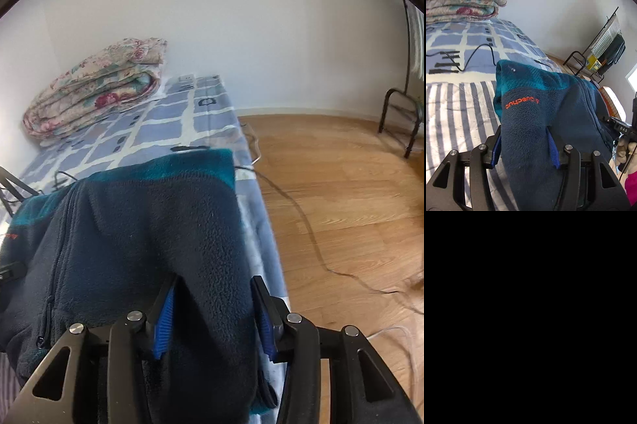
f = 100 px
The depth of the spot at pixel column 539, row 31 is 110.3 cm.
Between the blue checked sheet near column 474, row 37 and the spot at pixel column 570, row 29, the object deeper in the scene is the spot at pixel column 570, row 29.
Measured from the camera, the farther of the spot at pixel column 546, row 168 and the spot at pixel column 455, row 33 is the spot at pixel column 455, row 33.
